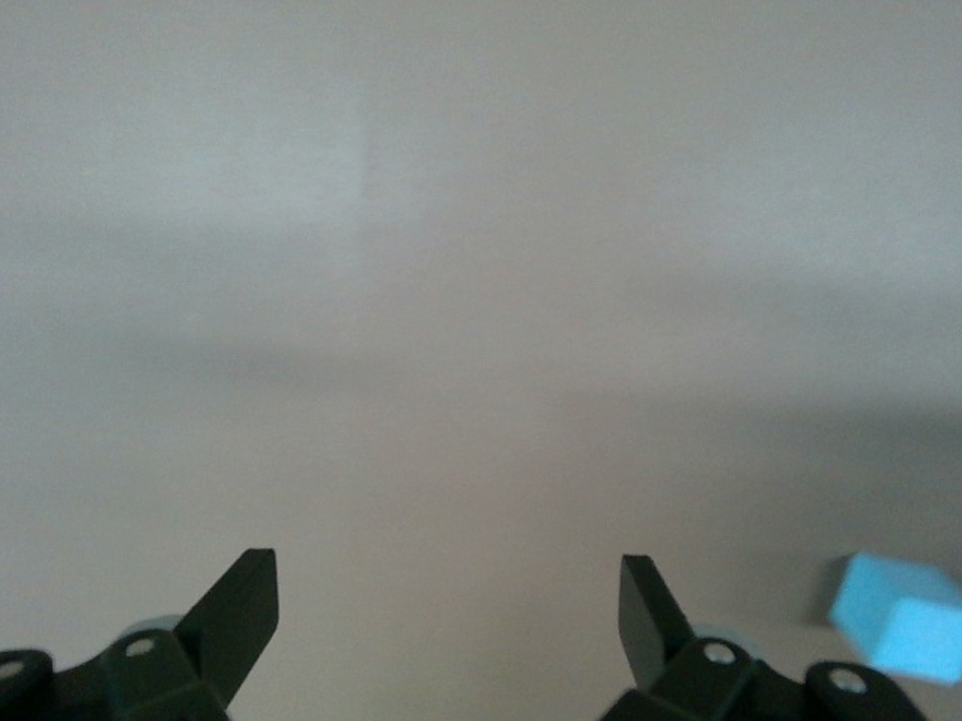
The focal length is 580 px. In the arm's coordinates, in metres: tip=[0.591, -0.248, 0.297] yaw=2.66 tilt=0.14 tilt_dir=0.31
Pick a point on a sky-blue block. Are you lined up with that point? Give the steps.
Sky-blue block: at (896, 609)
Where the gripper would land: (508, 376)
Offset right in the image ≈ 0.267 m
Offset up in the image ≈ -0.150 m
Image right, in the arm's axes = (cos(yaw), sin(yaw)) = (cos(2.66), sin(2.66)) = (-0.886, 0.463)
Image up, in the arm's axes = (-sin(yaw), cos(yaw)) = (-0.463, -0.886)
Move = offset right × image right + offset up × image up = 0.267 × (-0.886, 0.463) + (-0.150) × (-0.463, -0.886) = (-0.167, 0.257) m
Goal = tip + move = (0.591, -0.248) + (-0.167, 0.257) = (0.424, 0.009) m
Length of the move = √((-0.167)² + 0.257²) = 0.306 m
Lined up (within 0.02 m)? 0.306 ≥ 0.02, so no
